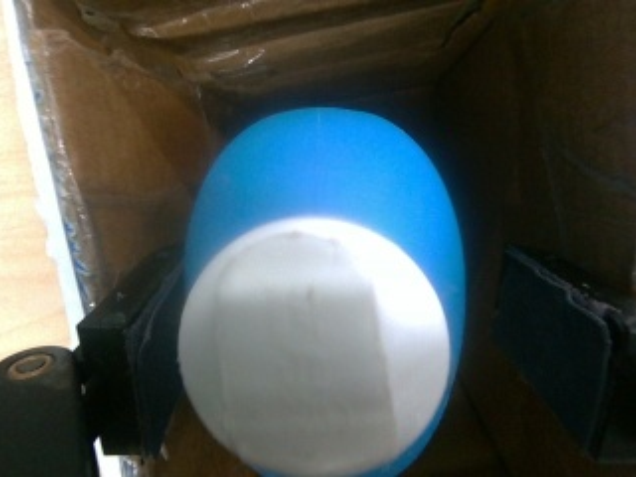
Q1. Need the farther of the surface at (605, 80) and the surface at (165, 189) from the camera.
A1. The surface at (165, 189).

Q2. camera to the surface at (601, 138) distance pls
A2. Approximately 8.4 centimeters.

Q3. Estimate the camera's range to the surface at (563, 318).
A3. Approximately 7.2 centimeters.

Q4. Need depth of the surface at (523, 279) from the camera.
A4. Approximately 8.4 centimeters.

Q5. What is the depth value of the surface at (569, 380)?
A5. Approximately 7.1 centimeters.

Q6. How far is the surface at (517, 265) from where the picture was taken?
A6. Approximately 8.5 centimeters.

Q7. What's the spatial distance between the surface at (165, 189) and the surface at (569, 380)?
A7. Approximately 9.6 centimeters.

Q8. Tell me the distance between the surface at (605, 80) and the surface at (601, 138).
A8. Approximately 1.1 centimeters.

